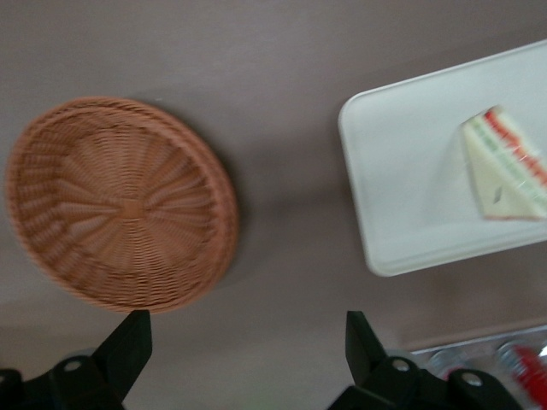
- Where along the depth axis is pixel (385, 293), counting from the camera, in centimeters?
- 51.4 centimeters
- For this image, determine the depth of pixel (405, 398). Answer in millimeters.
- 89 millimeters
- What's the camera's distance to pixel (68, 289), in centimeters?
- 45.5 centimeters
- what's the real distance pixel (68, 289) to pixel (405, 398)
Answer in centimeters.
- 49.0 centimeters
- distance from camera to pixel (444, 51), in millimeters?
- 397 millimeters
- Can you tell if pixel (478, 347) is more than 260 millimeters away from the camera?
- yes
